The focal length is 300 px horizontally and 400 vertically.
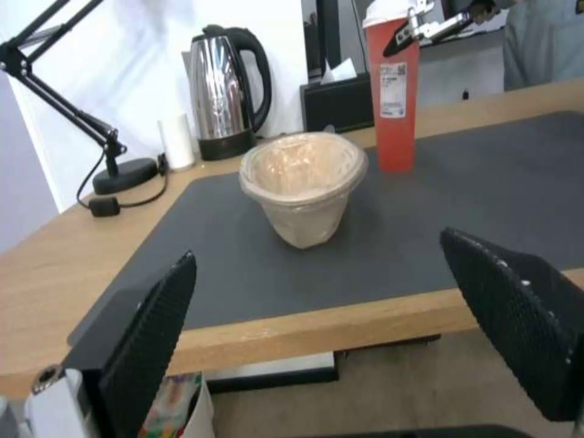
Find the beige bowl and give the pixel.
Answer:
[304, 183]

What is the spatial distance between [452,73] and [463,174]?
2.282m

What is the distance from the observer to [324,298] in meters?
0.271

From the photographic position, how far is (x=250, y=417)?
117.6 cm

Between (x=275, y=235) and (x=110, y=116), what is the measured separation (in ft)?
2.487

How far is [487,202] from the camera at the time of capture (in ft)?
1.187

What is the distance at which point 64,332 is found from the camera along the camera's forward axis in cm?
29.4

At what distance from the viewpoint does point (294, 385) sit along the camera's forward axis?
4.161 ft

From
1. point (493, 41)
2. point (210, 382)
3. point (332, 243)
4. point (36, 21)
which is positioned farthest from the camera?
point (493, 41)

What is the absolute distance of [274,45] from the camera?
808 mm

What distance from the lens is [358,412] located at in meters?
1.130

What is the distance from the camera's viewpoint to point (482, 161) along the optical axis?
1.526ft

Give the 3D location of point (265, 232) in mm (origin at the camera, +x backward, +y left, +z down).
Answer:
(-394, 35, 11)

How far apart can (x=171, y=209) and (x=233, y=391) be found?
960 millimetres

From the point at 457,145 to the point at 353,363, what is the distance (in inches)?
37.98

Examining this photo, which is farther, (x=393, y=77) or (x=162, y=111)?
(x=162, y=111)

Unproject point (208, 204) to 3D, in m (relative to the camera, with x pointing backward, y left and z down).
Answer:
(-0.511, 0.143, -0.023)
